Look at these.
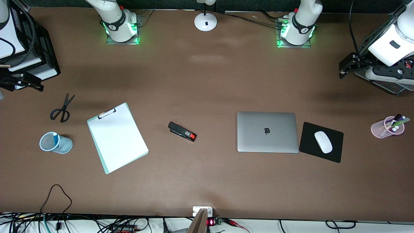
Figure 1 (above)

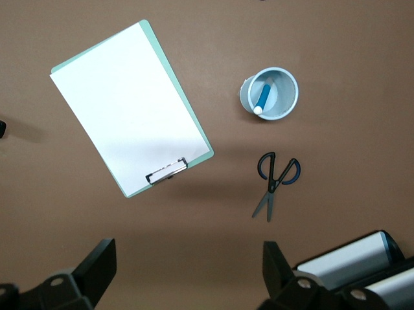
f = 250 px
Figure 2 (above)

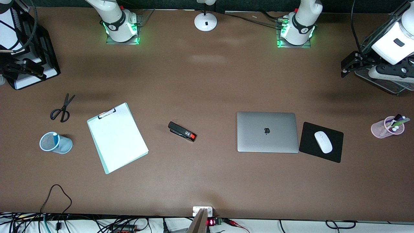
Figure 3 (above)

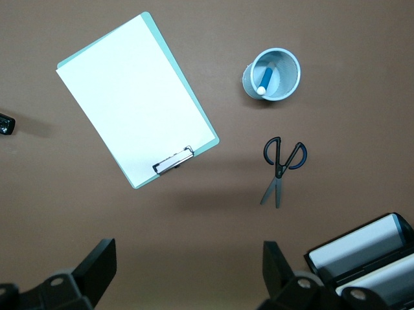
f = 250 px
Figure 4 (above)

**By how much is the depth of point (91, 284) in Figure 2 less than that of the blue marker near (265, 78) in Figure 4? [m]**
0.334 m

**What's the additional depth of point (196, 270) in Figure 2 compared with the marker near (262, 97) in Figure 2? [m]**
0.157 m

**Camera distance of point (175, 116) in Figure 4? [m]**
0.541 m

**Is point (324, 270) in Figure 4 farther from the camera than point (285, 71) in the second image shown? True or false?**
True

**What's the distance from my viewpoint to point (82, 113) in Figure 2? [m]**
0.524 m

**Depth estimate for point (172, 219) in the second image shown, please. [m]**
0.577 m

